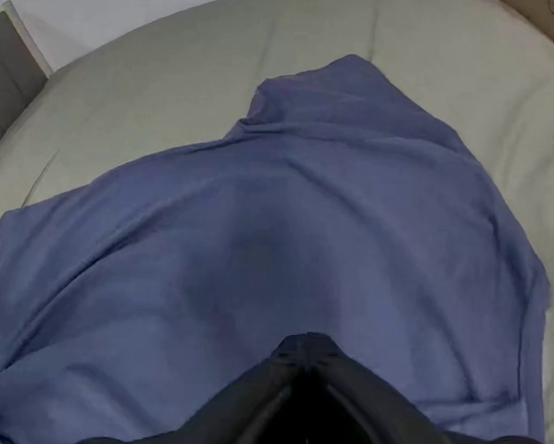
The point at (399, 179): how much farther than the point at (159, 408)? About 5.4 centimetres
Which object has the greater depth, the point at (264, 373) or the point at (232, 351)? The point at (232, 351)
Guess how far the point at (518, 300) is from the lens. About 16.3 centimetres
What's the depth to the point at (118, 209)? About 31.4 centimetres
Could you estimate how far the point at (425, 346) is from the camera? About 17.0 centimetres
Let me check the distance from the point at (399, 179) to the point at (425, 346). About 13.9 centimetres
